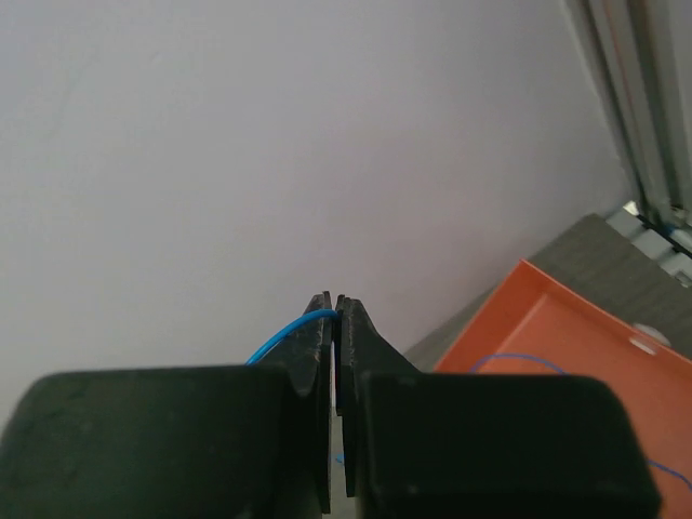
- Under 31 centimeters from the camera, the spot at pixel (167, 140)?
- Yes
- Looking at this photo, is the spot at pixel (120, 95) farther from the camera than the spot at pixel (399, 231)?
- No
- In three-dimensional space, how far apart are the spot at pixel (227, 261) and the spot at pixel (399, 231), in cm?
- 12.0 centimeters
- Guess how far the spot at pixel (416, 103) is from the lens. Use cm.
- 23.9 centimeters
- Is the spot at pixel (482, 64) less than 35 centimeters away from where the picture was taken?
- Yes
